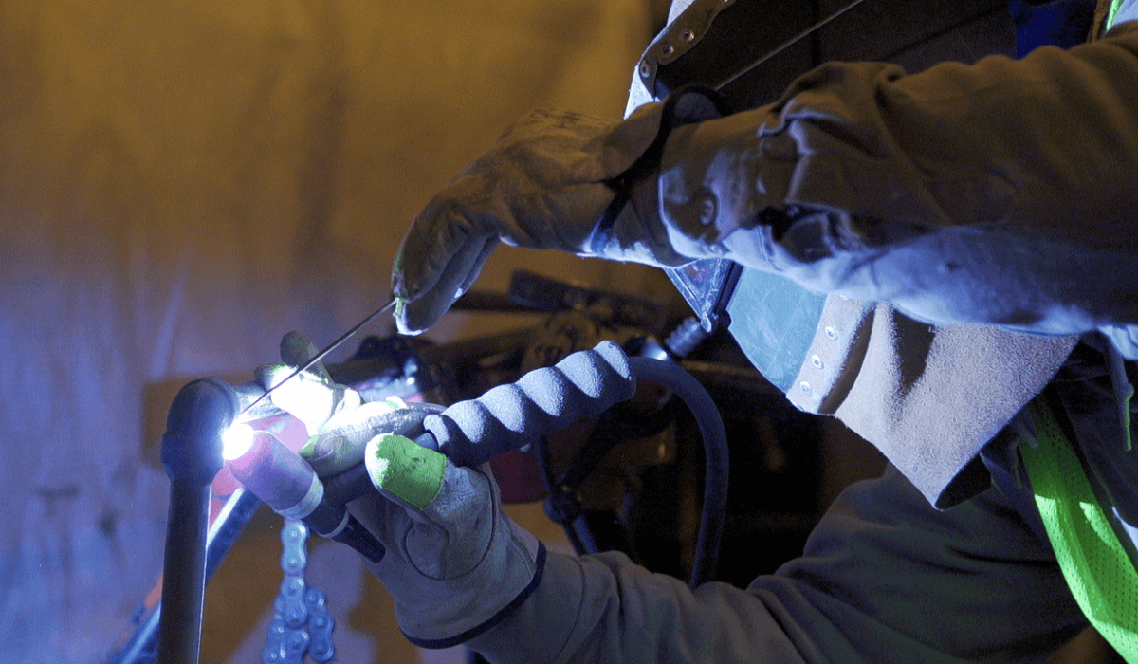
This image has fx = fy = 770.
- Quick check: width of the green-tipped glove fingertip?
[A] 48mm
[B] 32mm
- [B]
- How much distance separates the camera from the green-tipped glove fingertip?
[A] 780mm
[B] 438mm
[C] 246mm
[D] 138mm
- [B]
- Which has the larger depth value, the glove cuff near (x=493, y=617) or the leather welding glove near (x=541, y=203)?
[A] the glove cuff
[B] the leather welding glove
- [A]
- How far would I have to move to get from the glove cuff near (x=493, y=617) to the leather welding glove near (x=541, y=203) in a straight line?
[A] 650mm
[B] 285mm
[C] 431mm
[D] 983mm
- [B]
